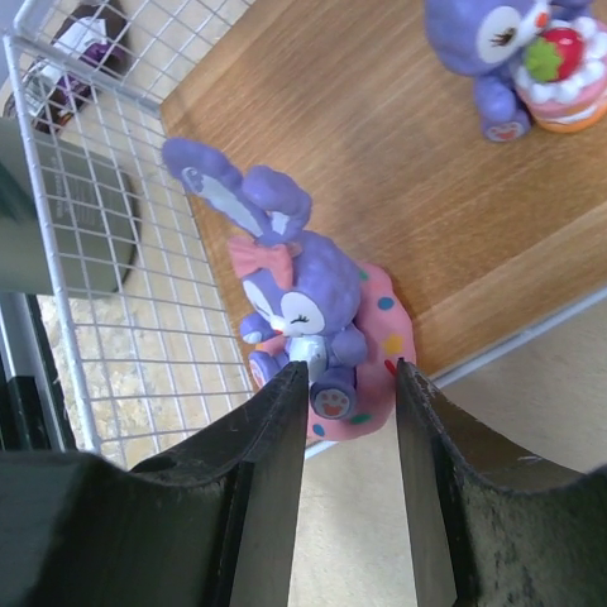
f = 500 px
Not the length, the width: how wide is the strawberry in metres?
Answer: about 0.014 metres
